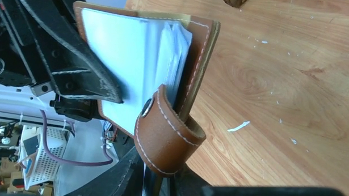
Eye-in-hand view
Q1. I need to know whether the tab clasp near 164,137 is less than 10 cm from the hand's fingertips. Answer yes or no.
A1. yes

